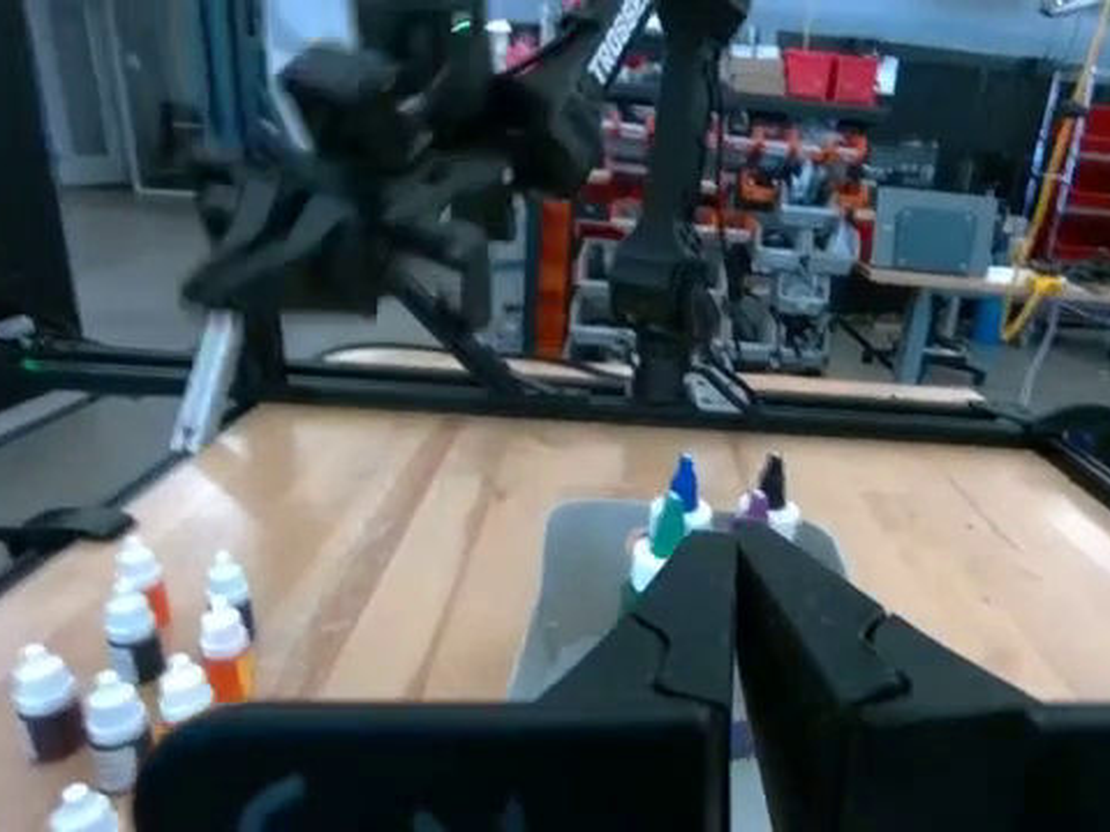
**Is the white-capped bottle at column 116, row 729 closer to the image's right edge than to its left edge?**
no

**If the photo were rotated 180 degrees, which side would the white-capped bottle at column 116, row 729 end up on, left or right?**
right

